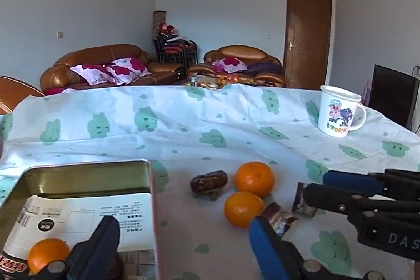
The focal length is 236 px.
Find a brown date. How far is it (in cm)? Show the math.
Pixel: (208, 181)
Edges: (191, 191), (227, 182)
Apparent span = √((227 − 191)² + (191 − 182)²) = 37 px
Physical span ≈ 4.0 cm
Distance from the camera = focal length × physical span ÷ apparent span = 236 × 4.0 ÷ 37 = 25.5 cm
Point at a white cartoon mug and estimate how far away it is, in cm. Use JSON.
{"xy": [340, 112], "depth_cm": 40.5}
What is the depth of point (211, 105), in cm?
47.2
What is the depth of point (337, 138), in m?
0.43
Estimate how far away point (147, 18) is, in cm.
399.6
